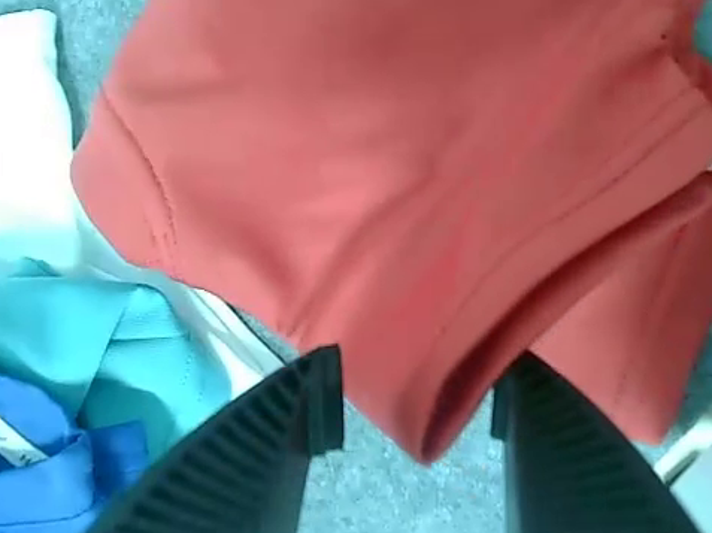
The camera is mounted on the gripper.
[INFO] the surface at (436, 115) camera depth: 19.9 cm
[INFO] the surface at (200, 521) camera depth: 8.9 cm
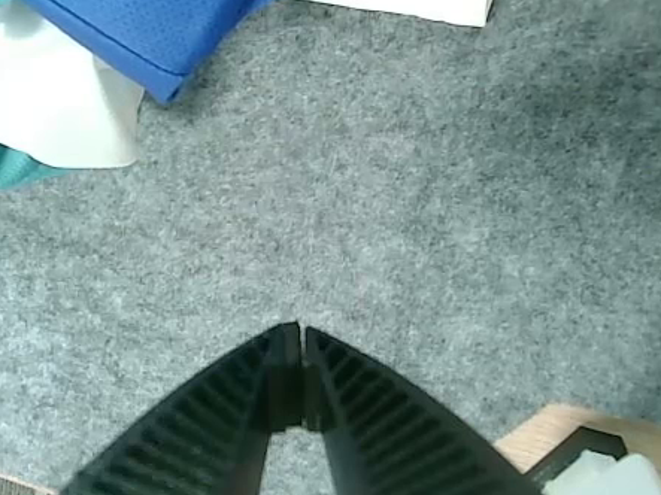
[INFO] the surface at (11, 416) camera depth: 26.2 cm
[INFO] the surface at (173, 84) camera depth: 15.6 cm
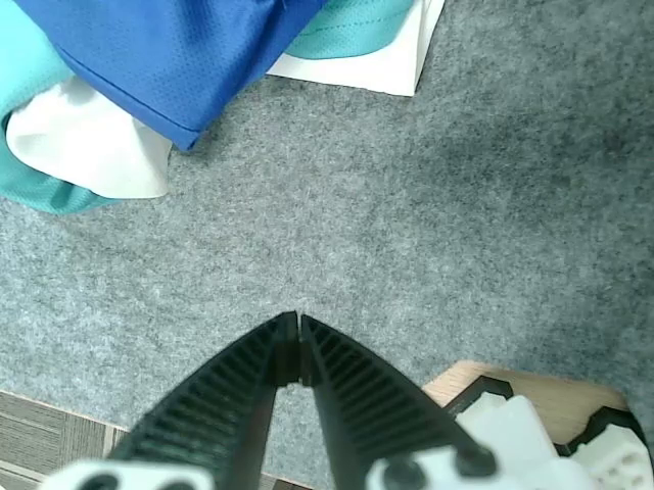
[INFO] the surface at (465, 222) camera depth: 20.0 cm
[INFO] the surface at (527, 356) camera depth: 20.5 cm
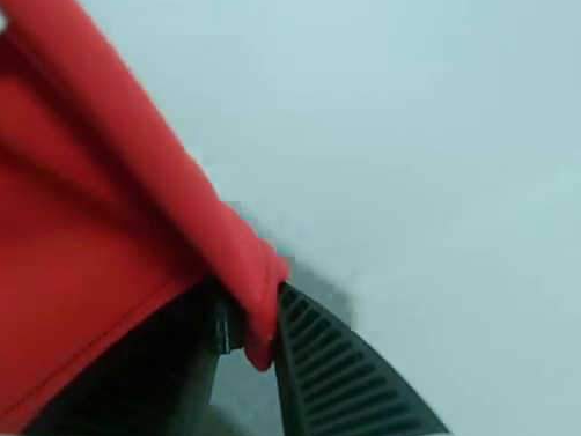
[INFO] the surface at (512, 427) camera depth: 56.8 cm
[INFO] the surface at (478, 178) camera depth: 64.2 cm
